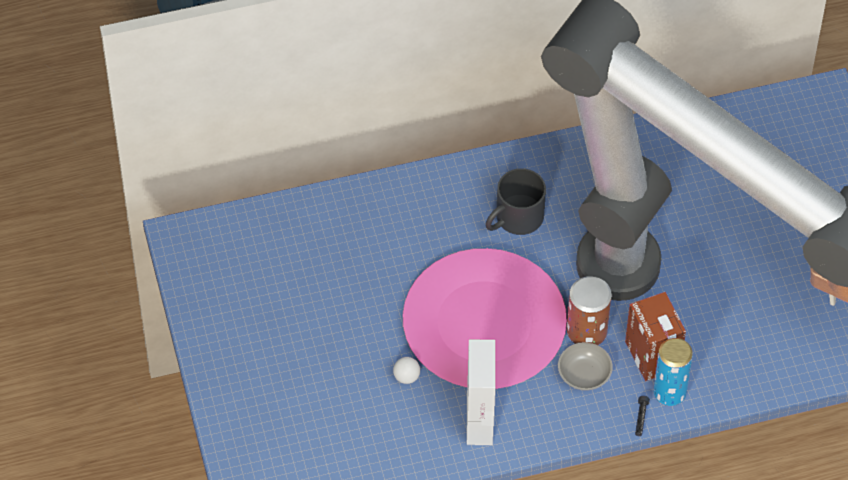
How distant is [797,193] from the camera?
4.595 metres

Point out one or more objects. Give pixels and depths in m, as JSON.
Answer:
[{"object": "can", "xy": [588, 311], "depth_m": 4.917}, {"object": "plate", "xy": [484, 311], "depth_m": 5.049}]

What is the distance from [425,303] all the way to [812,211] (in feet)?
2.451

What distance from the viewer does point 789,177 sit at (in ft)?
15.083

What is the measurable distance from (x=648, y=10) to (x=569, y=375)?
68.7 cm

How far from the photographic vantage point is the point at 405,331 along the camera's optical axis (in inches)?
197.43

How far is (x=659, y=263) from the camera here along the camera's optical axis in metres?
5.065

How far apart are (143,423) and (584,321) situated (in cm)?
118.7

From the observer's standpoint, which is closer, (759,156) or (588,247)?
(759,156)

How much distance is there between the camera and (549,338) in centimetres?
501.2

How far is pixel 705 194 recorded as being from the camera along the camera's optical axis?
16.983ft

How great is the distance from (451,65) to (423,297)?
0.440 m

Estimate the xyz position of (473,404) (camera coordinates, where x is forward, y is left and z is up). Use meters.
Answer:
(4.810, -0.077, -0.256)

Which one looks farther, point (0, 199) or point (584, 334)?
point (0, 199)

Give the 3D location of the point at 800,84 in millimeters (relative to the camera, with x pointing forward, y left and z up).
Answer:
(5297, -644, 266)

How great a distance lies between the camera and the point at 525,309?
5.051 m

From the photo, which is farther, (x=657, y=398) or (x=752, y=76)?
(x=752, y=76)

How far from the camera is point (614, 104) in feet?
15.436
